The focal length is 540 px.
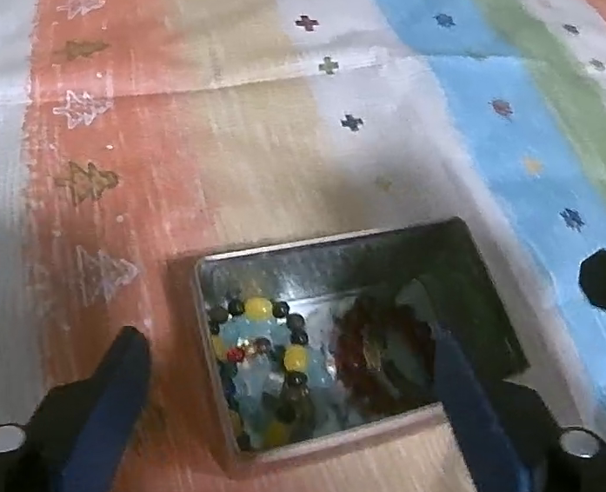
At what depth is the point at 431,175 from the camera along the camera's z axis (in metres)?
0.367

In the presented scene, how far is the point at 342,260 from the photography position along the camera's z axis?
0.266 metres

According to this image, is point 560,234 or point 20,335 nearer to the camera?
point 20,335

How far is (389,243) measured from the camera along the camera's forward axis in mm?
265

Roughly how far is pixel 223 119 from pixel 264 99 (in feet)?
0.120

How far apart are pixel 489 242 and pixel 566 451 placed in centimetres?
28.3

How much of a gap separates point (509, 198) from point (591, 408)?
161 millimetres

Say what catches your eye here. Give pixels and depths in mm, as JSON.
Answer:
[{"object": "little metal tin", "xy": [466, 279], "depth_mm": 267}, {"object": "striped bedspread", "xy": [196, 49], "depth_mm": 391}]

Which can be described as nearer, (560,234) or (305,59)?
(560,234)

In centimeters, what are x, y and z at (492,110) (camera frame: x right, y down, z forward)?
(15.8, -11.0, 41.5)

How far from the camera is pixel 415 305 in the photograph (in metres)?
0.304

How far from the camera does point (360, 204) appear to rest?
13.56 inches

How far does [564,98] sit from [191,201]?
35.8 cm

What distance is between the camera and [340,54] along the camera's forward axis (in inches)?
16.24

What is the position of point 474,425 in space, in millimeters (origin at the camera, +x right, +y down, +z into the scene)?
(31, 33, 92)

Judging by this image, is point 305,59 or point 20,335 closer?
point 20,335

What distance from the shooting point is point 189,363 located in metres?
0.266

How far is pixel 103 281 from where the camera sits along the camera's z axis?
0.277 meters
